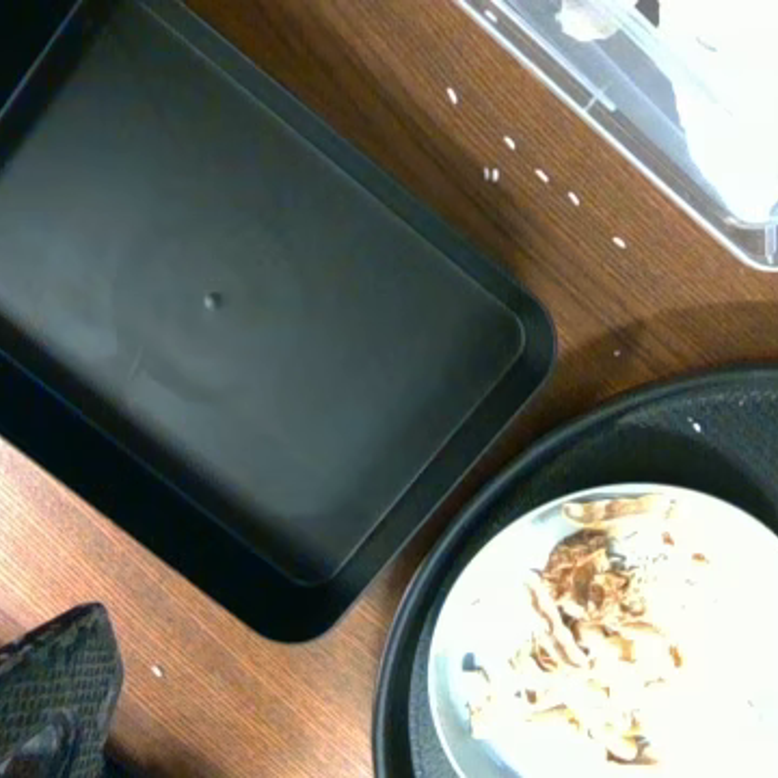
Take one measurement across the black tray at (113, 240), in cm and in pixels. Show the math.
True size ≈ 19.3 cm
Edges: (43, 464), (310, 116)
Size in the image = √((310 − 43)² + (464 − 116)²) = 439 px
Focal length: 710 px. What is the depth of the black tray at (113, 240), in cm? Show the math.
Depth = focal length × true size ÷ size in the image = 710 × 19.3 ÷ 439 = 31.2 cm
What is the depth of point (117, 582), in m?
0.346
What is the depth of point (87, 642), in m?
0.088
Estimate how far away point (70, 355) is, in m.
0.330
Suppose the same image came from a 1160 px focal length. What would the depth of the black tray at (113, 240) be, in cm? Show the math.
Depth = focal length × true size ÷ size in the image = 1160 × 19.3 ÷ 439 = 51.0 cm
